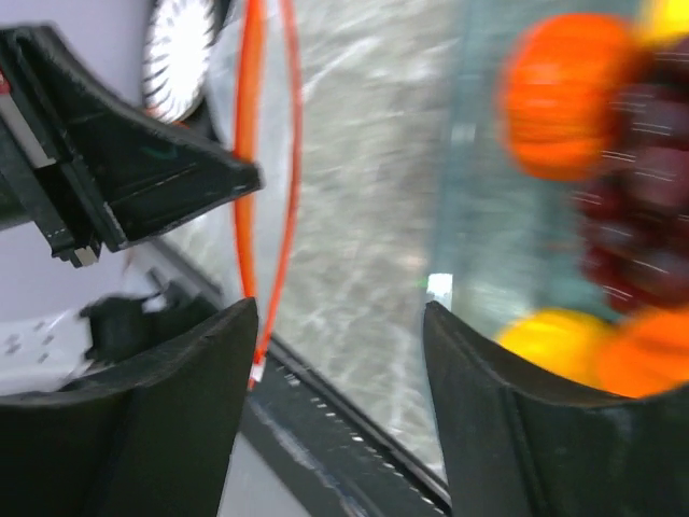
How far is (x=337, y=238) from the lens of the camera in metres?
0.401

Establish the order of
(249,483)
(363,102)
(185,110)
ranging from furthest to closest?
(185,110) → (249,483) → (363,102)

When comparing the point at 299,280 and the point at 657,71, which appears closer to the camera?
the point at 657,71

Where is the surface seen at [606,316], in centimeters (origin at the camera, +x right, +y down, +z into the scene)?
(14.7, 3.5, 24.3)

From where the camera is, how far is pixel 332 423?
40.9cm

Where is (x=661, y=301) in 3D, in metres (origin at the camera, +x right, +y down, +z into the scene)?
(0.134, 0.019, 0.181)

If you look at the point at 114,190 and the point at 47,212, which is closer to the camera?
the point at 47,212

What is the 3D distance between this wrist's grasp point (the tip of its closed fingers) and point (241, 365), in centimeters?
3.9

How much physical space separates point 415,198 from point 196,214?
174mm

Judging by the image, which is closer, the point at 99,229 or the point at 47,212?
the point at 47,212

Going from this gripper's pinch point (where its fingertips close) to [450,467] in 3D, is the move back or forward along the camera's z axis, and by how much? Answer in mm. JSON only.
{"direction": "back", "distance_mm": 46}

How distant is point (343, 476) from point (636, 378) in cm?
30.2

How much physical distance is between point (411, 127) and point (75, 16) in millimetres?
580

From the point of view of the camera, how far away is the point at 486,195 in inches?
11.61

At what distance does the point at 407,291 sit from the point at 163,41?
0.574 m

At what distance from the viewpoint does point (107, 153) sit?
0.199m

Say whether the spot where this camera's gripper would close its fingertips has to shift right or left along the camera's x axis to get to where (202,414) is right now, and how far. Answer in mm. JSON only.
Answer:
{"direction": "left", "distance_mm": 29}

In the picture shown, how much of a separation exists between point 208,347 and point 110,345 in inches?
17.81

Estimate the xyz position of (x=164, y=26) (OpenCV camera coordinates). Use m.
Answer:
(-0.287, -0.349, 0.636)

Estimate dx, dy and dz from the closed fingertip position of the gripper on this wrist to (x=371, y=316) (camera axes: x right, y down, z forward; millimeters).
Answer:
(22, 34, 223)

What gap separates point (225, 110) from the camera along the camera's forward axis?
50.7cm

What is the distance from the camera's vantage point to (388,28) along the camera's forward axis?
0.353 m

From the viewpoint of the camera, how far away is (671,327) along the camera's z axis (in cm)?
17.8

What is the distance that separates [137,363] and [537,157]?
0.192 meters

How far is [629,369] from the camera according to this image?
6.97 inches

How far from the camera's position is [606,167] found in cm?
18.6

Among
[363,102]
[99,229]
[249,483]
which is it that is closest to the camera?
[99,229]
